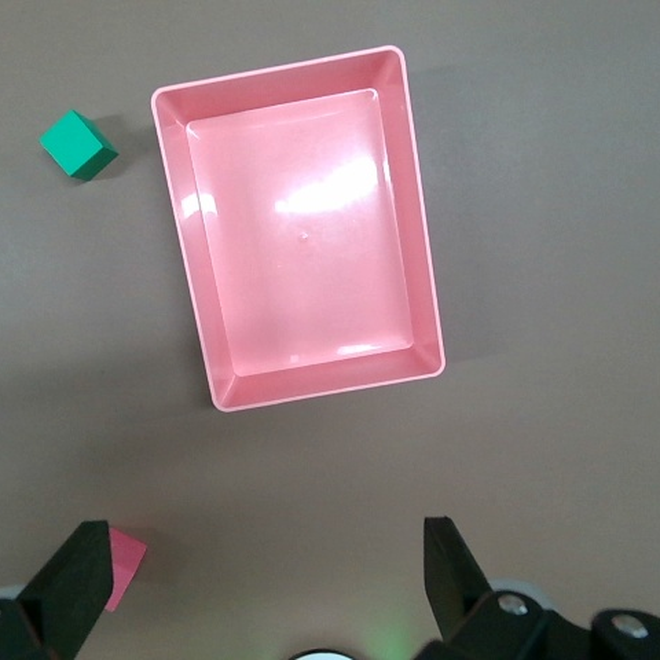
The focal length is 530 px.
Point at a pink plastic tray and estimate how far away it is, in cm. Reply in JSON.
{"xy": [292, 164], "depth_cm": 59.7}
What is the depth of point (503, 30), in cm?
57.3
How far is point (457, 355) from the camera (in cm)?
63.6
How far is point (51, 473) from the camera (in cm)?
66.3
